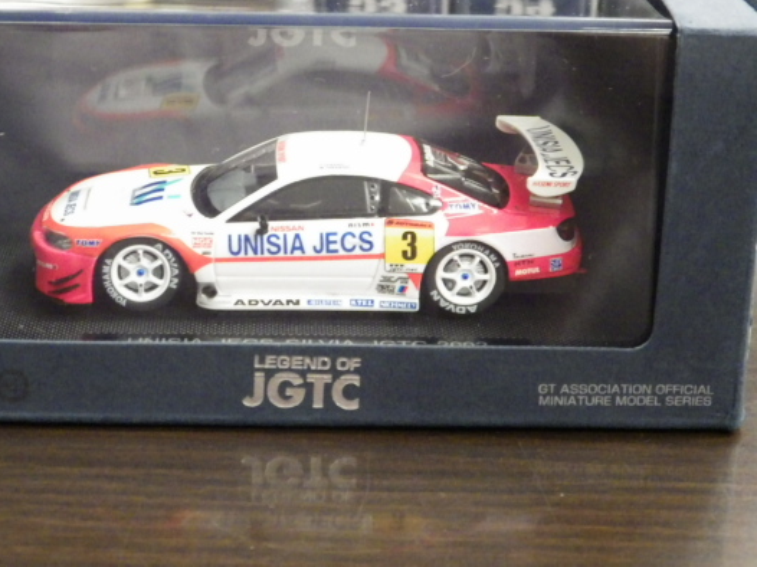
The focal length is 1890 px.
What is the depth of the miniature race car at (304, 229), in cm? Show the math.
Edge pixels: (34, 254), (575, 209)
Actual size: about 10.3 cm
Size in pixels = sqrt((575 - 34)^2 + (254 - 209)^2) = 543 px
Depth = focal length * actual size / size in pixels = 1890 * 10.3 / 543 = 35.9 cm
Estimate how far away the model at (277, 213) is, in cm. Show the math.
Edge pixels: (33, 252), (573, 206)
Actual size: about 10.3 cm
Size in pixels = sqrt((573 - 33)^2 + (252 - 206)^2) = 542 px
Depth = focal length * actual size / size in pixels = 1890 * 10.3 / 542 = 35.9 cm
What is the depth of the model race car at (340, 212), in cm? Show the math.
Edge pixels: (34, 250), (573, 205)
Actual size: about 10.3 cm
Size in pixels = sqrt((573 - 34)^2 + (250 - 205)^2) = 541 px
Depth = focal length * actual size / size in pixels = 1890 * 10.3 / 541 = 36.0 cm
